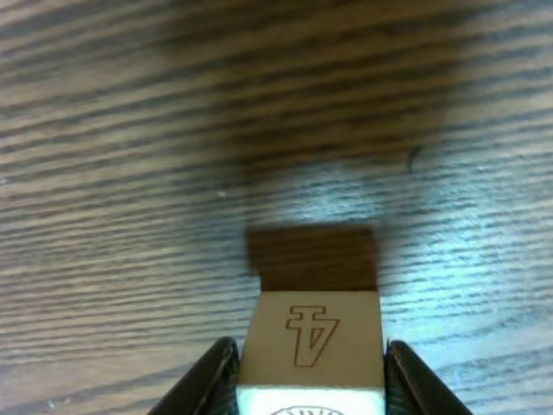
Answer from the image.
camera depth of the surface at (8, 329) = 13.5 centimeters
farther item, the surface at (497, 343) vs the surface at (380, 414) = The surface at (497, 343)
the surface at (342, 208) compared to the surface at (99, 362), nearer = The surface at (342, 208)
measured depth of the surface at (351, 154) = 9.0 centimeters
the surface at (541, 240) z-depth = 9.2 centimeters
